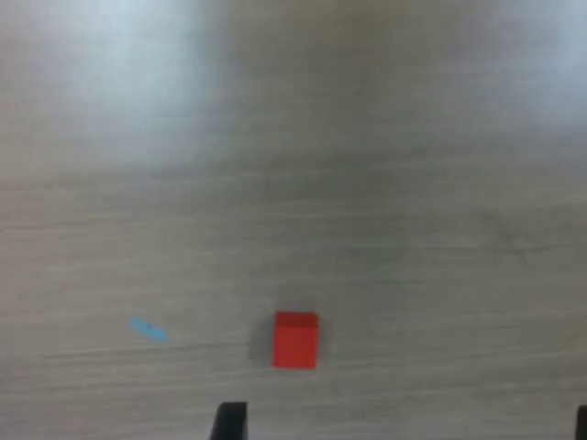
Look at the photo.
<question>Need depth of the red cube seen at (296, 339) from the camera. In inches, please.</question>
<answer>12.5</answer>
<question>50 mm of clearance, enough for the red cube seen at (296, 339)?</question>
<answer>Yes</answer>
